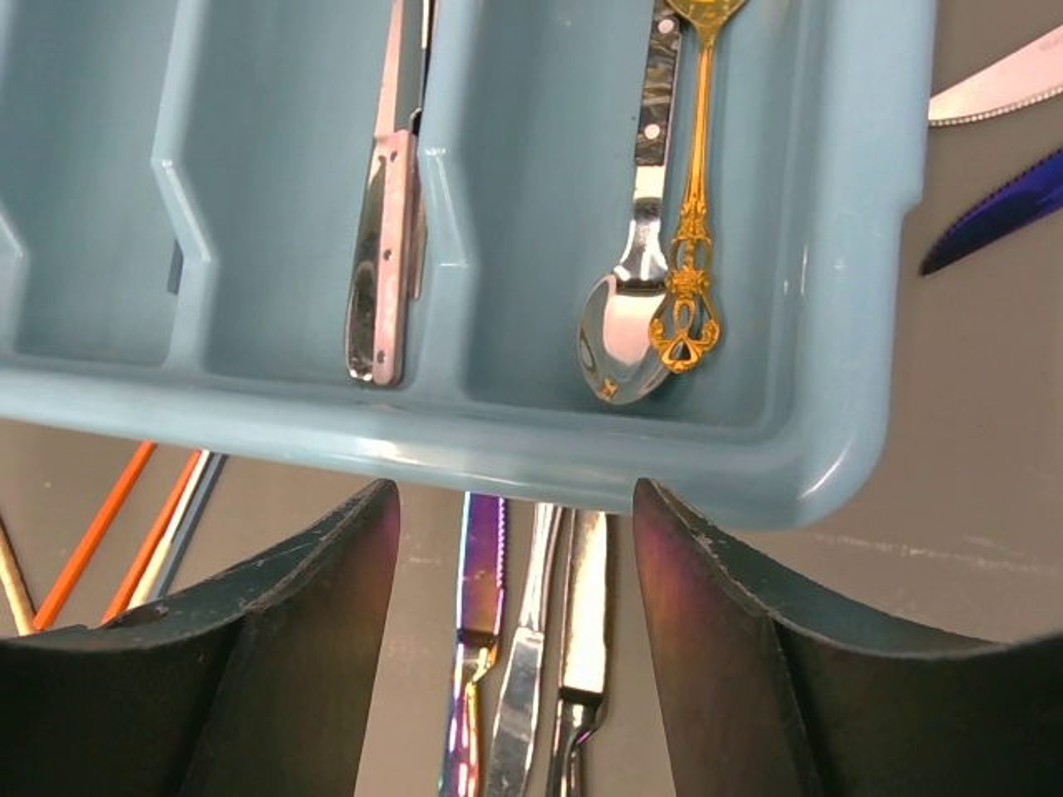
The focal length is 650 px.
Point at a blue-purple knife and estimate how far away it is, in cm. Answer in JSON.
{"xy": [1027, 198], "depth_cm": 22.6}
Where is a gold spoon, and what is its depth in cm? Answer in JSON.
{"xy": [681, 344], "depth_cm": 23.7}
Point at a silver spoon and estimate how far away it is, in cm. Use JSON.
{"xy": [622, 366], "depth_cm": 23.8}
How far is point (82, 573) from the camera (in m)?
0.35
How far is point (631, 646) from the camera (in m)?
0.25
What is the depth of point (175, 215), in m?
0.27
